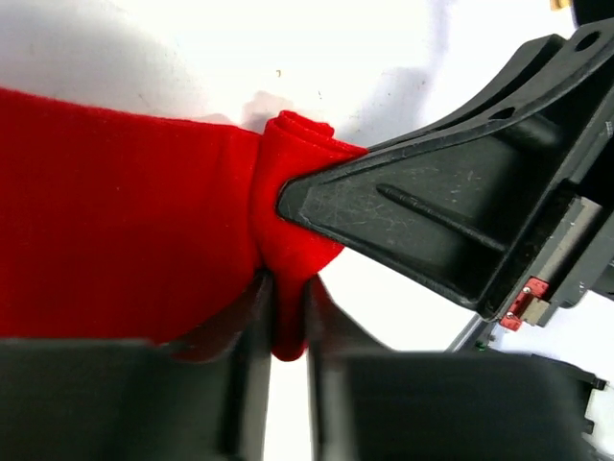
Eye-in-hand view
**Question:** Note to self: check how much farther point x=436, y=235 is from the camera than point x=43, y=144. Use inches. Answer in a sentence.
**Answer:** The difference in camera distance, point x=436, y=235 minus point x=43, y=144, is 2.0 inches.

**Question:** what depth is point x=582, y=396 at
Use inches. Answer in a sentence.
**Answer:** Measured from the camera, point x=582, y=396 is 15.7 inches away.

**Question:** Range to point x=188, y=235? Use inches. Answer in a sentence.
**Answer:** The camera is separated from point x=188, y=235 by 4.7 inches.

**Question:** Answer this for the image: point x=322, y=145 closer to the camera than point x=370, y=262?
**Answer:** yes

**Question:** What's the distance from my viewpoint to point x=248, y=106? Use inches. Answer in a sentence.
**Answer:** Seen from the camera, point x=248, y=106 lies at a depth of 5.2 inches.

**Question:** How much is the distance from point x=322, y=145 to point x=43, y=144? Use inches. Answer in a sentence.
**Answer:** The Euclidean distance from point x=322, y=145 to point x=43, y=144 measures 3.1 inches.

